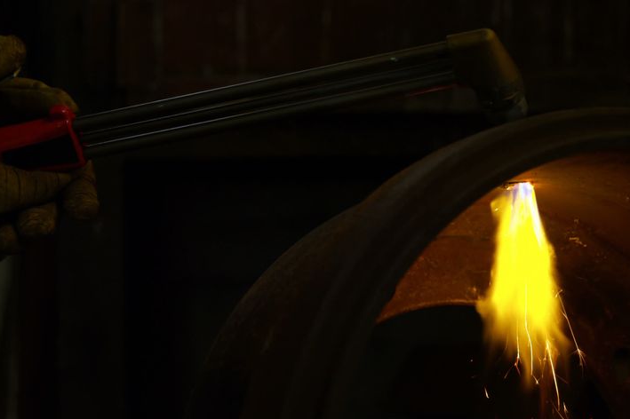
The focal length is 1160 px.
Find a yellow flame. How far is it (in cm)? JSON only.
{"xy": [524, 288], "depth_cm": 86.4}
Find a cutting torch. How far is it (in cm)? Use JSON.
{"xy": [263, 101], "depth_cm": 79.1}
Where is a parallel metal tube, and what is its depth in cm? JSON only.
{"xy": [264, 100], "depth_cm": 79.1}
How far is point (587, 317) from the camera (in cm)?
91.0
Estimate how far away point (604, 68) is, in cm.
115.3
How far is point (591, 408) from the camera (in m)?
0.99
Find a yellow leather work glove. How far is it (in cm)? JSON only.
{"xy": [33, 217], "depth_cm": 81.1}
